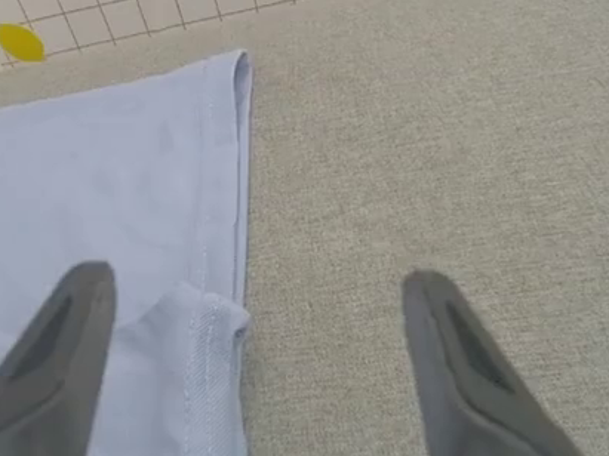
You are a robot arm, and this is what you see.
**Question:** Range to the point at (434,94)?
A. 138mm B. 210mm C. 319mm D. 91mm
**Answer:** C. 319mm

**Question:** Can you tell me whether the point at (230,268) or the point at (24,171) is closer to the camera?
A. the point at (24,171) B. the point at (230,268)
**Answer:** B. the point at (230,268)

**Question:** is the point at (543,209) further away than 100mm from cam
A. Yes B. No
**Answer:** A. Yes

